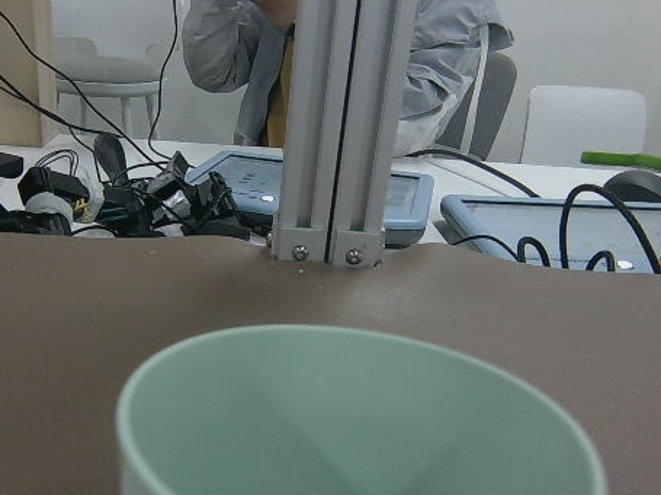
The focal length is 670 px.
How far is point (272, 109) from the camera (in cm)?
128.9
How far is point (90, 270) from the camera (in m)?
0.394
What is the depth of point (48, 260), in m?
0.403
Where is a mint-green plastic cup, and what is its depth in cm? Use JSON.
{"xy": [320, 473], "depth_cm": 16.4}
